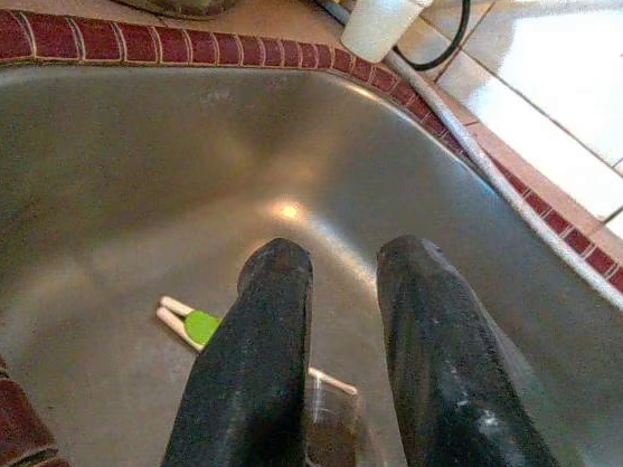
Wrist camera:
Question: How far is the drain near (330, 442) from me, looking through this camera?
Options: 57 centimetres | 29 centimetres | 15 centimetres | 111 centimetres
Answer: 29 centimetres

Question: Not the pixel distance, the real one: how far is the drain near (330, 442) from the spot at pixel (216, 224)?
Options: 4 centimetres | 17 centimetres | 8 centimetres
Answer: 17 centimetres

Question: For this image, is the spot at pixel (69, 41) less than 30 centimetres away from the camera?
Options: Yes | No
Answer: Yes

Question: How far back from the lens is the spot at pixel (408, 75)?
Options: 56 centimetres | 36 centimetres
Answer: 36 centimetres

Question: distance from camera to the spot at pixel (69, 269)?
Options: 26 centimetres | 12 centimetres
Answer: 26 centimetres

